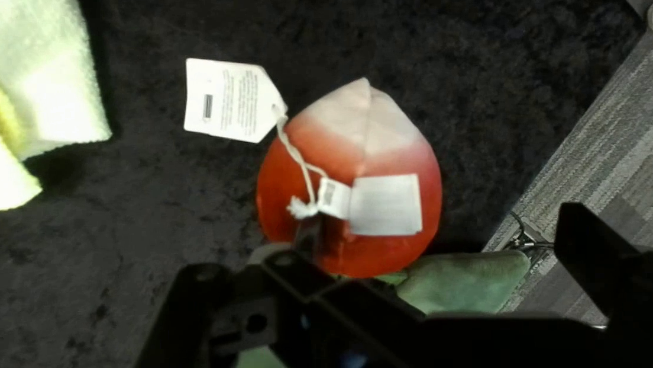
- Which lies at the greater depth: the small white label at (333, 200) or the tag at (233, 94)?
- the tag
- Ignore everything else; how wide is the small white label at (333, 200), in millimeters?
- 11 mm
- Hey, how wide's the tag at (233, 94), in millimeters?
- 33 mm
- How far is the tag at (233, 94) away from the small white label at (333, 200), in millimeters?
- 78 mm
